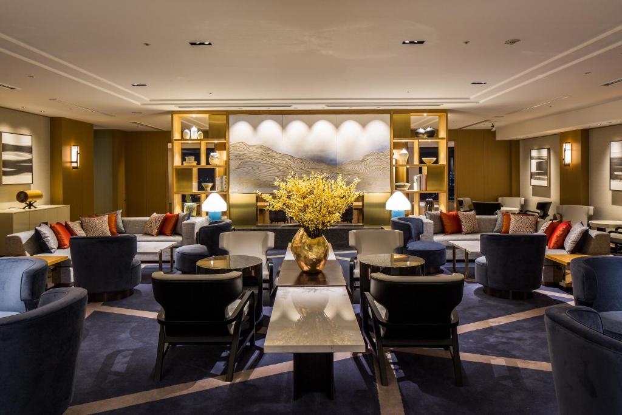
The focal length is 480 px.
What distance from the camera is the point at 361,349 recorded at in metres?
2.44

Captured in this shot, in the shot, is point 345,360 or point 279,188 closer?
point 345,360

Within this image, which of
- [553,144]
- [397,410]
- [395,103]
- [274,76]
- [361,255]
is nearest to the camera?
[397,410]

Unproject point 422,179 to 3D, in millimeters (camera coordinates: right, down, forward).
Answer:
(2297, -576, 9883)

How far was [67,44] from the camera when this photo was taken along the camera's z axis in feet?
16.7

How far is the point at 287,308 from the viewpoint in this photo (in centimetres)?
305

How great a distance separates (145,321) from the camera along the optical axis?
507cm

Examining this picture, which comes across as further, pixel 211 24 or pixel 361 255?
pixel 361 255

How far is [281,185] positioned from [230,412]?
5.74 ft

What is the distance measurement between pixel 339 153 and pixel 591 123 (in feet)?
17.7

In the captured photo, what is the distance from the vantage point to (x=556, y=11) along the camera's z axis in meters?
4.17

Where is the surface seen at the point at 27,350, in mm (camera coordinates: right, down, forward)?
(-1491, 749, 2518)

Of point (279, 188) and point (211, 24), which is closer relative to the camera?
point (211, 24)

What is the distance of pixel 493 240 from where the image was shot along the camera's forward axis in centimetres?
583

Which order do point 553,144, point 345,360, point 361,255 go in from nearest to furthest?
point 345,360 → point 361,255 → point 553,144

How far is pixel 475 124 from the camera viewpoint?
1324 cm

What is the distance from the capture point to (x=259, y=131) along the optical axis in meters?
9.77

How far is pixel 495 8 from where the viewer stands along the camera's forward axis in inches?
162

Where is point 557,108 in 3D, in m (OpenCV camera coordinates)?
(5.19, -2.09, 10.11)

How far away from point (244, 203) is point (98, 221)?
293 cm

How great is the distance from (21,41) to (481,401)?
5436 mm

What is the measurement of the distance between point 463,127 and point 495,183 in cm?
234

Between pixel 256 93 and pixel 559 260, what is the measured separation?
523 cm
